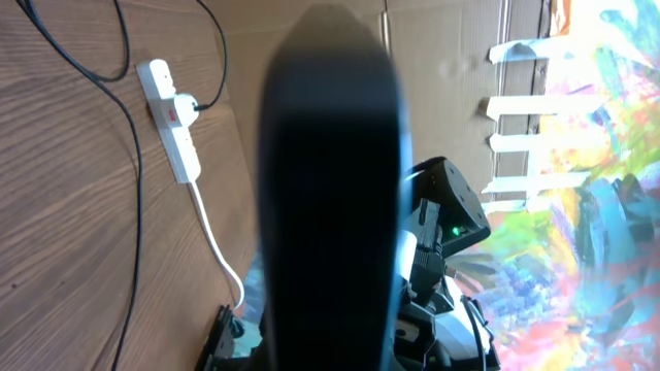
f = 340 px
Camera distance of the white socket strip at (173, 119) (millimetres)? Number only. 525
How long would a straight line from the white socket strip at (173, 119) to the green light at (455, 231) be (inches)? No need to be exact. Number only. 18
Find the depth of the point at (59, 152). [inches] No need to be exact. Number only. 14
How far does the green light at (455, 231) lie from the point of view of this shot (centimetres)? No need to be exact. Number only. 24
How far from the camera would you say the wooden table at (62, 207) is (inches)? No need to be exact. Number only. 14
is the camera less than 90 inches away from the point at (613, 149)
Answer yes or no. Yes
